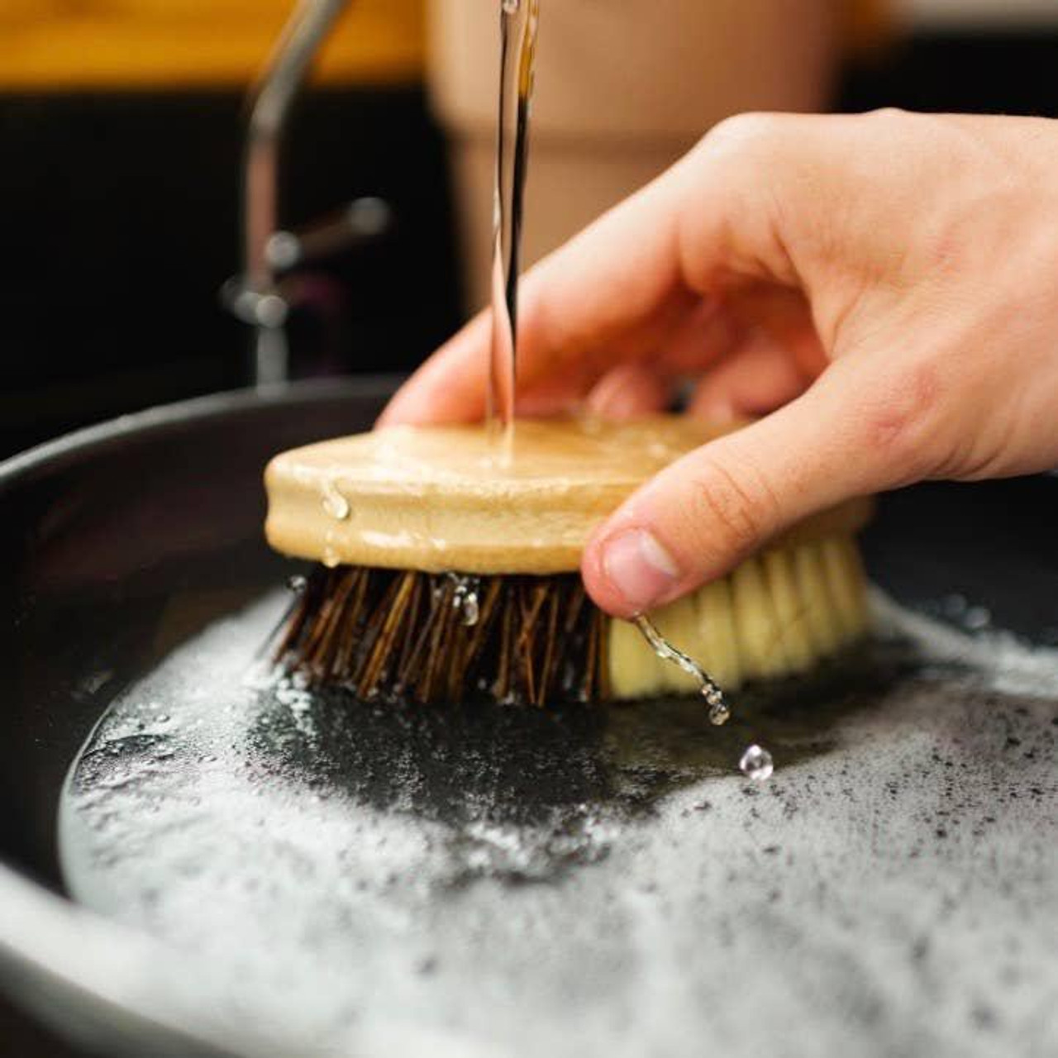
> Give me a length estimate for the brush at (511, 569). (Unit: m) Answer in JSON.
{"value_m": 0.12}
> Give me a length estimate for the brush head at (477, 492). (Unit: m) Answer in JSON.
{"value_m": 0.11}
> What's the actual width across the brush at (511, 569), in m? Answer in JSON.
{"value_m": 0.05}
